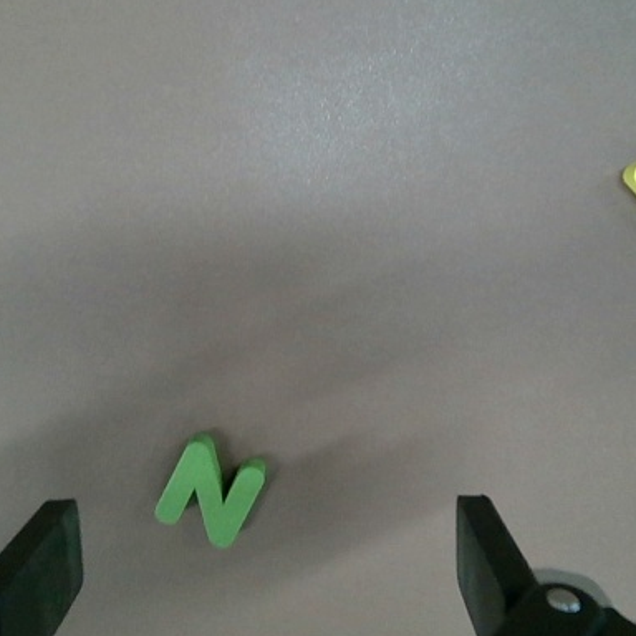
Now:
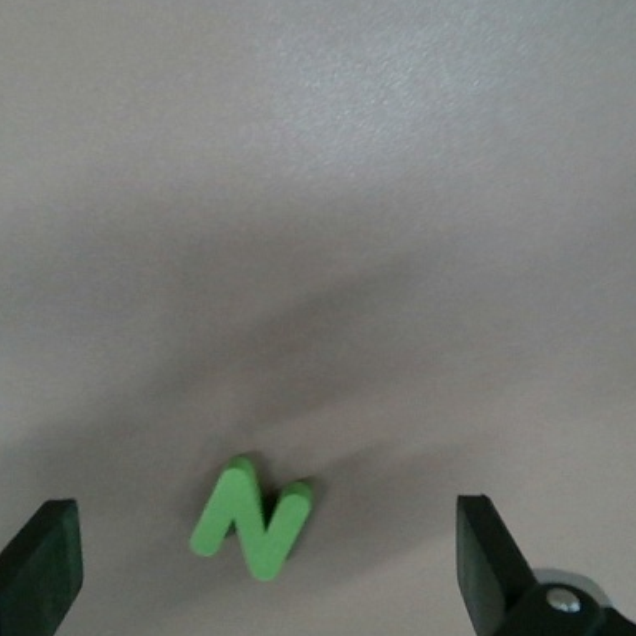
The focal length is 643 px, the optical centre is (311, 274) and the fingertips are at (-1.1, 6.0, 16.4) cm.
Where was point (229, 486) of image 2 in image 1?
[192, 459]
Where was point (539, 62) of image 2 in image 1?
[473, 87]
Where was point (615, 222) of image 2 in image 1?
[541, 230]
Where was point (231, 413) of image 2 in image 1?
[211, 410]
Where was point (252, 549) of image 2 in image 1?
[211, 517]
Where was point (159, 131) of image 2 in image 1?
[138, 138]
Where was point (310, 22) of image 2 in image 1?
[274, 46]
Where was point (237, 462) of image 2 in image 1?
[199, 438]
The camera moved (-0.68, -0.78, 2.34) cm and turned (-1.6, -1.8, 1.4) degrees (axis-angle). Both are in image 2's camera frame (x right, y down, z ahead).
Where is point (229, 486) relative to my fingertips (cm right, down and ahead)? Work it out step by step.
In image 1: (192, 459)
Lens distortion: small
With the camera's turn undone = (192, 459) rotated by (1.6, 1.8, -1.4) degrees = (218, 441)
Disparity in y = 441 - 486 = -45 px
Pixels from centre = 441 - 274 = 167 px
Depth = (focal length * move down - pixels from centre * move ahead) / disparity = (643 * (-0.78) - 167 * 2.34) / (-45) = (-501.54 - 390.78) / (-45) = -892.32 / (-45) = 19.8 cm
Right of the camera = (x - centre x) * depth / focal length = (229 - 311) * 19.8 / 643 = -2.5 cm
Down from the camera = (y - centre y) * depth / focal length = (486 - 274) * 19.8 / 643 = 6.5 cm
Offset = (right, down, depth) - fingertips = (-2.5, 6.5, 19.8) - (-1.1, 6.0, 16.4) = (-1.4, 0.5, 3.4) cm
Would closing now pinch that exact spot? no
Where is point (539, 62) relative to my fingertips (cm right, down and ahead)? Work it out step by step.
In image 1: (473, 87)
Lens distortion: small
With the camera's turn undone = (473, 87) rotated by (1.6, 1.8, -1.4) degrees = (491, 61)
Disparity in x = 491 - 539 = -48 px
Pixels from centre = 491 - 311 = 180 px
Depth = (focal length * move right - pixels from centre * move ahead) / disparity = (643 * (-0.68) - 180 * 2.34) / (-48) = (-437.24 - 421.2) / (-48) = -858.44 / (-48) = 17.9 cm
Right of the camera = (x - centre x) * depth / focal length = (539 - 311) * 17.9 / 643 = 6.3 cm
Down from the camera = (y - centre y) * depth / focal length = (62 - 274) * 17.9 / 643 = -5.9 cm
Offset = (right, down, depth) - fingertips = (6.3, -5.9, 17.9) - (-1.1, 6.0, 16.4) = (7.4, -11.9, 1.5) cm
Would closing now pinch that exact spot? no
